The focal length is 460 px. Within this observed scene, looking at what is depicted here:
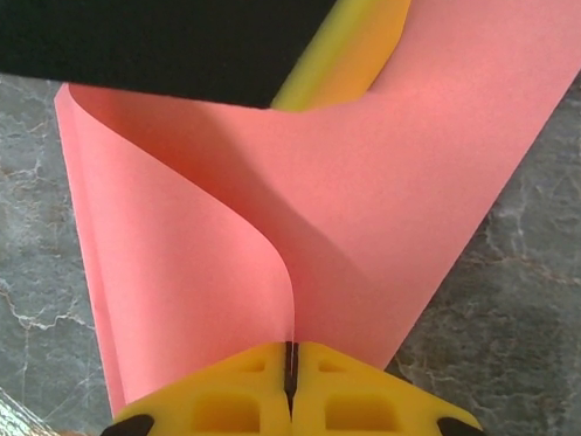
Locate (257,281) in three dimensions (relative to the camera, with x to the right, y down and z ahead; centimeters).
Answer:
(-0.7, 1.3, 9.9)

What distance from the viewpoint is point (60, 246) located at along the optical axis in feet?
0.381

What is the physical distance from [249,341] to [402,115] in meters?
0.057

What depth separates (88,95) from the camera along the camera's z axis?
10.7cm

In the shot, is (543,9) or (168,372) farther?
(168,372)

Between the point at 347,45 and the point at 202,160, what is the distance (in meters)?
0.050

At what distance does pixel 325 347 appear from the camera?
3.49 inches

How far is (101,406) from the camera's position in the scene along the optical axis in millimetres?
115

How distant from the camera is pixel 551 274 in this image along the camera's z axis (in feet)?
0.280

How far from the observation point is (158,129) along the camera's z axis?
0.103m

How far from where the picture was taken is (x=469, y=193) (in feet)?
0.287

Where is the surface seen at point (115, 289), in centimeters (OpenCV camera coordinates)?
(-4.1, 1.7, 10.8)

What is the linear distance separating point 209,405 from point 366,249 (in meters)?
0.041

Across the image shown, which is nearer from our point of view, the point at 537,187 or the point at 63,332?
the point at 537,187

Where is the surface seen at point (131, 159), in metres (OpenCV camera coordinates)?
(-0.036, -0.013, 0.104)

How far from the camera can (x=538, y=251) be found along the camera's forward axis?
86mm

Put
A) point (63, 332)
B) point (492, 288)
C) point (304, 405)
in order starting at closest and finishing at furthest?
1. point (304, 405)
2. point (492, 288)
3. point (63, 332)

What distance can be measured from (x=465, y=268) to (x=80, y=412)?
0.099 m

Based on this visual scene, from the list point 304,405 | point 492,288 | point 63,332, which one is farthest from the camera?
point 63,332

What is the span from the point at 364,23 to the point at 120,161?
0.067m

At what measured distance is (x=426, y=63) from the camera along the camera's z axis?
8.7 cm

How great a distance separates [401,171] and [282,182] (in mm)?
25

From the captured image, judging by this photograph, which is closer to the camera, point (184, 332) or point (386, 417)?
point (386, 417)
